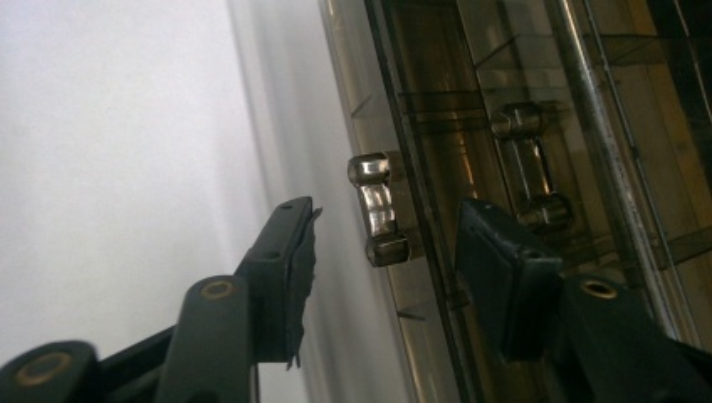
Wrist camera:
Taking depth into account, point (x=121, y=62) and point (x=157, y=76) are 1.3 cm apart.
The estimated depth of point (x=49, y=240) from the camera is 12.1 cm.
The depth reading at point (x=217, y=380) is 4.6 cm.
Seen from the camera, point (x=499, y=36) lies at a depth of 10.4 cm.
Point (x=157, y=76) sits 14.3 cm from the camera.
